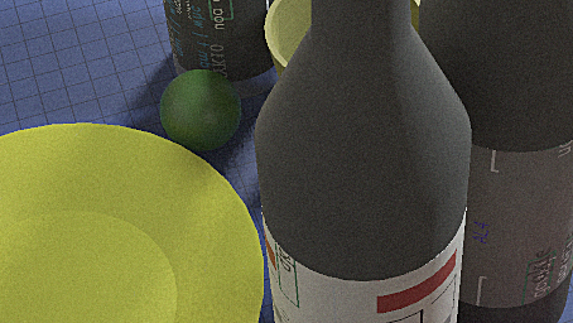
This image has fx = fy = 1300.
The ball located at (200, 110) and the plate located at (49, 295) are 5 in apart.
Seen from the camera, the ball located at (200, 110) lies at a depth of 26 in.
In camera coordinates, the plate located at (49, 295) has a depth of 25 in.
